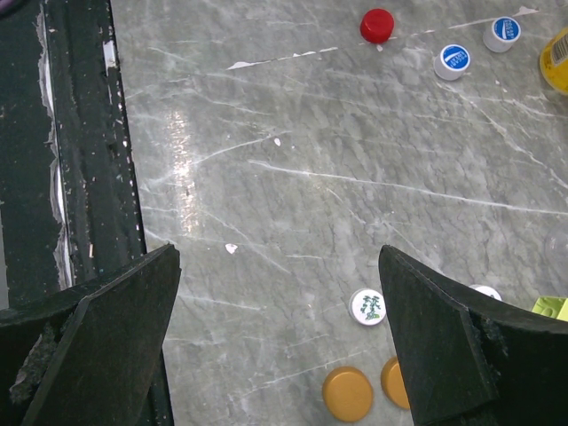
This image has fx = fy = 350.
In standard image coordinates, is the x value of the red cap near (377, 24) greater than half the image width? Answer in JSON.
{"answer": "yes"}
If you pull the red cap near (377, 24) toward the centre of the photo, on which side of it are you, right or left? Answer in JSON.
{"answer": "left"}
